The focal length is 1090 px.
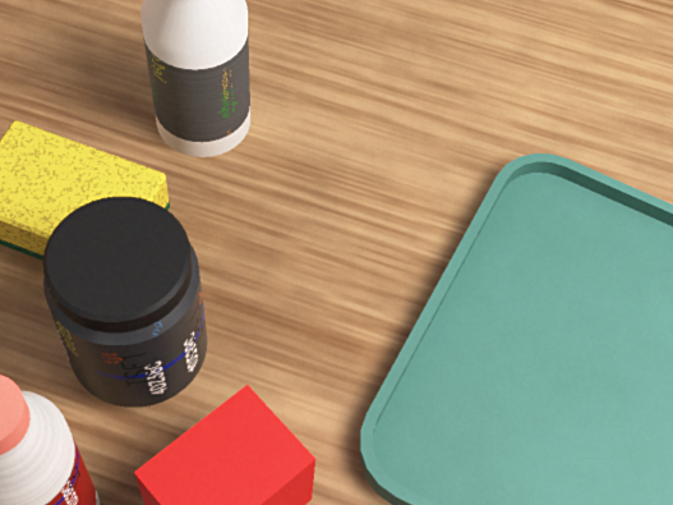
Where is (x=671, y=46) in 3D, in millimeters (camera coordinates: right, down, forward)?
(220, -135, 719)

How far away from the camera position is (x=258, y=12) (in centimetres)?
71.6

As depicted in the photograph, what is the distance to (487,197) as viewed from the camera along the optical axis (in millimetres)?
634

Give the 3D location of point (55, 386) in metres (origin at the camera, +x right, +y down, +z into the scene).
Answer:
(-0.148, 0.071, 0.575)

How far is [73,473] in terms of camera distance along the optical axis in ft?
1.55

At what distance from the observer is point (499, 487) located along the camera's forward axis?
1.825 ft

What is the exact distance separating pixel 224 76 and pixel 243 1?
0.04 m

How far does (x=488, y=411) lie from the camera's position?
57.8cm

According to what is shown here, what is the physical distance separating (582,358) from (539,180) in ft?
0.39

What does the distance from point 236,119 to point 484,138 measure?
0.15 m

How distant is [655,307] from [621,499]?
4.60 inches

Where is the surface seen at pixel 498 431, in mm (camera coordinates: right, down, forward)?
(85, 94, 572)

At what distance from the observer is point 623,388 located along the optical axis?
588mm

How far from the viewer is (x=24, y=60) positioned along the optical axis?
686mm

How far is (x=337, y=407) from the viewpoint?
578 mm

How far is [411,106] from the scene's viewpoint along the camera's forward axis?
0.68 m
